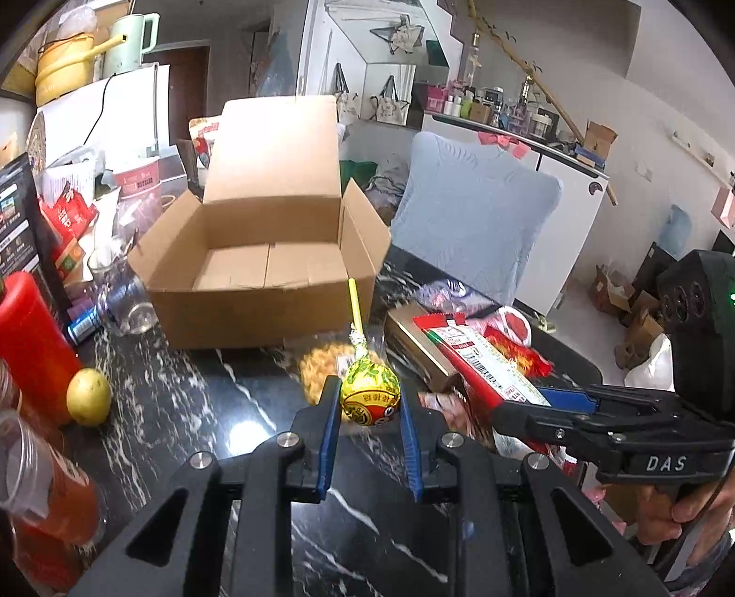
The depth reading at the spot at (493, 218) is 674 mm.
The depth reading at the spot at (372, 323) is 347 mm.
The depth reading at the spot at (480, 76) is 1441 mm.
